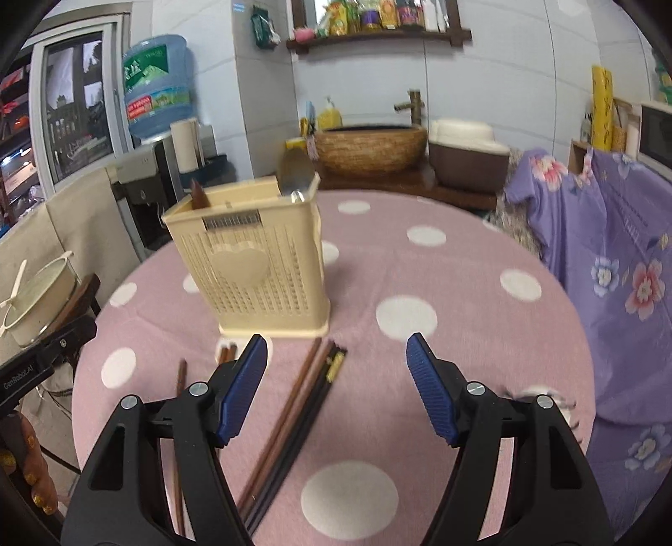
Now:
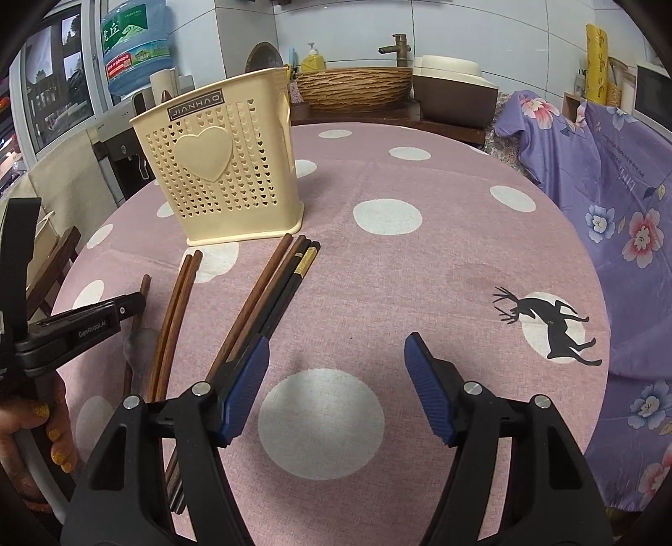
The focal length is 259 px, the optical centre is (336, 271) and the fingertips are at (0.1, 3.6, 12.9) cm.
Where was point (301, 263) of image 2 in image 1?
[331, 369]
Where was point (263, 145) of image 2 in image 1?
[298, 263]
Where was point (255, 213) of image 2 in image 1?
[288, 315]
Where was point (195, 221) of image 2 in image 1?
[228, 314]
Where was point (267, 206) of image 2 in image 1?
[299, 311]
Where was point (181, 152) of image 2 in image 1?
[217, 261]
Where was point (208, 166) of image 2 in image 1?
[244, 276]
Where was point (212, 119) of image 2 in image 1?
[248, 236]
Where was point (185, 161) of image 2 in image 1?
[221, 267]
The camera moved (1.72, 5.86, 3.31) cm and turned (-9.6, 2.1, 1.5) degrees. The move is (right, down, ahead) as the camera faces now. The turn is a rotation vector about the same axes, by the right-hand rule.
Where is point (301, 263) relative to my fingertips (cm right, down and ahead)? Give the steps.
Same point in image 1: (331, 369)
Lens distortion: too large to triangulate
Estimated depth: about 20.7 cm
Right of the camera = (x - centre x) * depth / focal length = (301 - 336) * 20.7 / 259 = -2.8 cm
Down from the camera = (y - centre y) * depth / focal length = (263 - 271) * 20.7 / 259 = -0.6 cm
From the fingertips = (right, down, depth) - fingertips = (-2.8, -0.6, 20.7) - (0.1, 3.6, 12.9) = (-2.9, -4.2, 7.8) cm
If I closed now, would that point be between the fingertips? no
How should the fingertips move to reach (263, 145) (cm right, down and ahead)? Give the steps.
Same point in image 1: (298, 263)
Lens distortion: too large to triangulate
Estimated depth: about 17.9 cm
Right of the camera: about -5.7 cm
Down from the camera: about -9.8 cm
From the fingertips = (right, down, depth) - fingertips = (-5.7, -9.8, 17.9) - (0.1, 3.6, 12.9) = (-5.8, -13.4, 5.0) cm
If I closed now, would that point be between the fingertips? no
